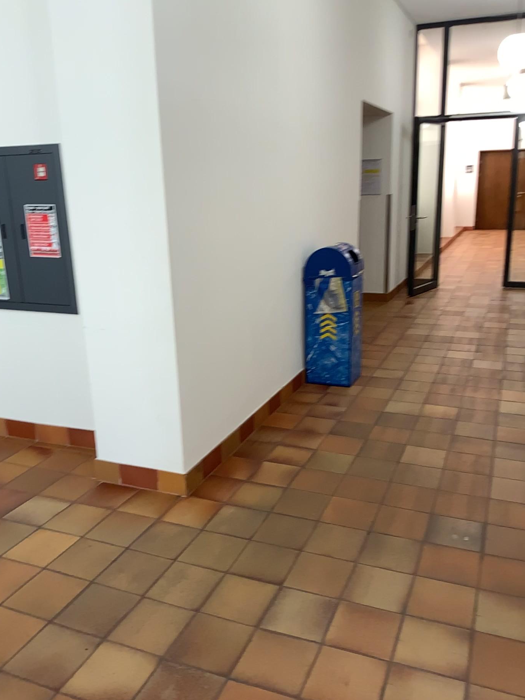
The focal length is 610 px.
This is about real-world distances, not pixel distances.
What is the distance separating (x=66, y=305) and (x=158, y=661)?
2.22 meters

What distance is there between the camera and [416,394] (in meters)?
4.52

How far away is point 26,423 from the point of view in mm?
4097

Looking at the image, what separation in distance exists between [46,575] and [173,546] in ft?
1.76

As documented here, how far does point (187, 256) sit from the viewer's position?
3.01m

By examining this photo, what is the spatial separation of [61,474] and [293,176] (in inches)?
98.1

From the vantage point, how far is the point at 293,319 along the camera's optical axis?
178 inches

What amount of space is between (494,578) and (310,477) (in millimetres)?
1118

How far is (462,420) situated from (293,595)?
206 cm

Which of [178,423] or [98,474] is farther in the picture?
[98,474]

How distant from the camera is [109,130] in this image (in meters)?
2.83

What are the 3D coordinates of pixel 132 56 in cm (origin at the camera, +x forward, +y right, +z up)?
(270, -58, 131)

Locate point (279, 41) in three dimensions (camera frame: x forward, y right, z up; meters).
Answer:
(3.82, 0.11, 1.95)

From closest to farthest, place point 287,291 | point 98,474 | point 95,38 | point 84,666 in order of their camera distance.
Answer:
point 84,666
point 95,38
point 98,474
point 287,291

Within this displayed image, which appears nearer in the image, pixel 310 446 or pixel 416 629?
pixel 416 629

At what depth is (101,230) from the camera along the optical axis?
3001 millimetres

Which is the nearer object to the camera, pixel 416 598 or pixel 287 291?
pixel 416 598

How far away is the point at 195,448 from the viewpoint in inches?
129

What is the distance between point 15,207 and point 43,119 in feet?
1.82

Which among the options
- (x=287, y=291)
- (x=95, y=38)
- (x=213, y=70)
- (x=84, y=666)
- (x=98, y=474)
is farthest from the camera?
(x=287, y=291)

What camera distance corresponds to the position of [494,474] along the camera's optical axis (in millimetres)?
3291

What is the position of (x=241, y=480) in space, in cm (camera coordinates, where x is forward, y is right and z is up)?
(331, -11, -71)

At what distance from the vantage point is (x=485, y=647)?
6.99ft
